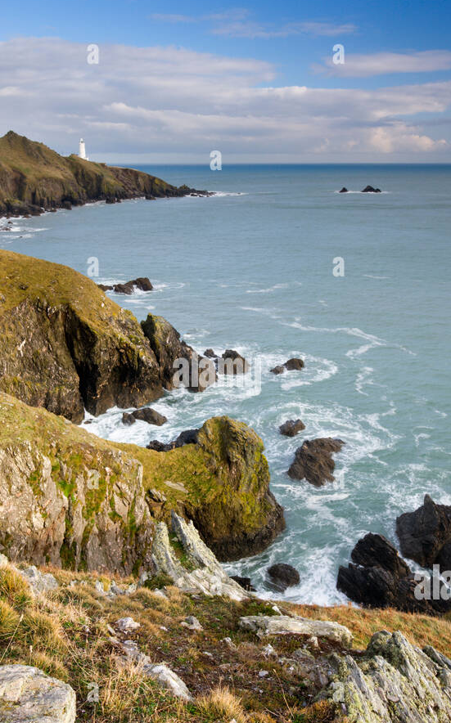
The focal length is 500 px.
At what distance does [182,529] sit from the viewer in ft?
77.0

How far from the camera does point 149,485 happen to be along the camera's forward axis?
2750cm

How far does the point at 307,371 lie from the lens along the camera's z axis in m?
54.8

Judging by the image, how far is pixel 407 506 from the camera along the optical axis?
33.4 meters

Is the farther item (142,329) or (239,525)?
(142,329)

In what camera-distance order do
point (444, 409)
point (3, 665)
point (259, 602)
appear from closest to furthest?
point (3, 665), point (259, 602), point (444, 409)

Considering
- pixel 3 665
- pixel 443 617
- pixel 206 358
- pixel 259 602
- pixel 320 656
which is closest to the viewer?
pixel 3 665

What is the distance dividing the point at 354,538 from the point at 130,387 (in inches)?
1014

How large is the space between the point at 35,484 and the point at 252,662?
1295 centimetres

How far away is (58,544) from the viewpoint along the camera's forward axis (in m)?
19.8

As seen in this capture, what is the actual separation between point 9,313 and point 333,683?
38.8 meters

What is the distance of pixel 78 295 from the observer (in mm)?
46021

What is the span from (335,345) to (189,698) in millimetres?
56729

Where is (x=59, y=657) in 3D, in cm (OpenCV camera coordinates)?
(-270, 482, 756)

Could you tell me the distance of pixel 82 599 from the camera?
11.3m

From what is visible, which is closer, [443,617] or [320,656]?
[320,656]

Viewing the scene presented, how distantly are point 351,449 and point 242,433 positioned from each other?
12612 millimetres

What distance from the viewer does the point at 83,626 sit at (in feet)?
30.0

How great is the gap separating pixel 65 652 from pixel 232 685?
3.45 metres

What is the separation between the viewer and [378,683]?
407 inches

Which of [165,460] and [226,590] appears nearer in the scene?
[226,590]

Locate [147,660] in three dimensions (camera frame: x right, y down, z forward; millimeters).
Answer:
(-1439, 5550, 8633)

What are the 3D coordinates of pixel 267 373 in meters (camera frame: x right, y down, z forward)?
(4.52, 1.50, 54.14)
